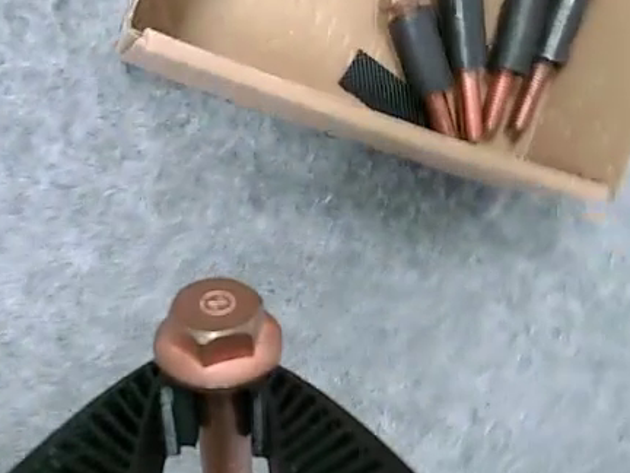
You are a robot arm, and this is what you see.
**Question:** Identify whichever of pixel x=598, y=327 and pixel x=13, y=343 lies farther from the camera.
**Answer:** pixel x=598, y=327

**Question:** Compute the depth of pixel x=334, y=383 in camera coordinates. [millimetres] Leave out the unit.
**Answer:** 314

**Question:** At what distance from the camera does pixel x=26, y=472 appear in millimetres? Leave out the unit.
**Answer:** 91

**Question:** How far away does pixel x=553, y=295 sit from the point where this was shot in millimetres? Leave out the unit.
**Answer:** 357

